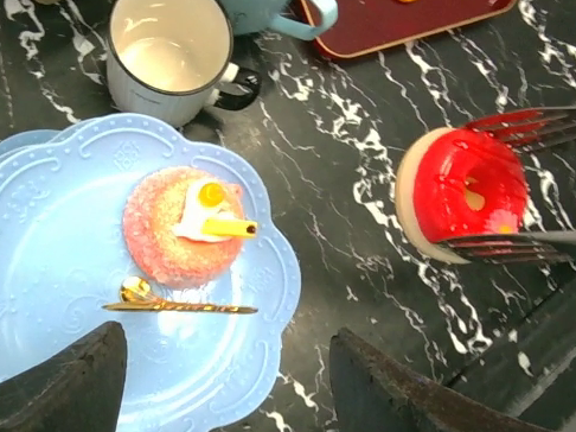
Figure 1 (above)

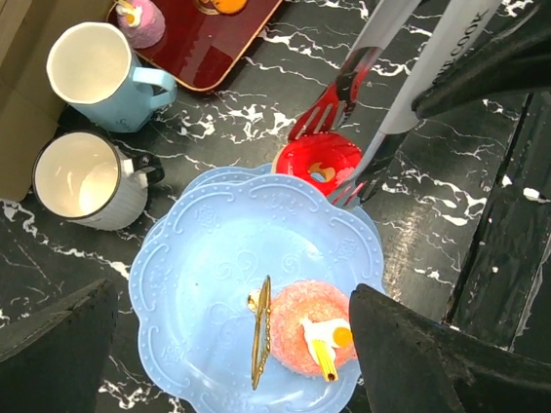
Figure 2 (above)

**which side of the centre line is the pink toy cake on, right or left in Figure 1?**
Left.

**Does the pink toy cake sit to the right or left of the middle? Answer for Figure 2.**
Left.

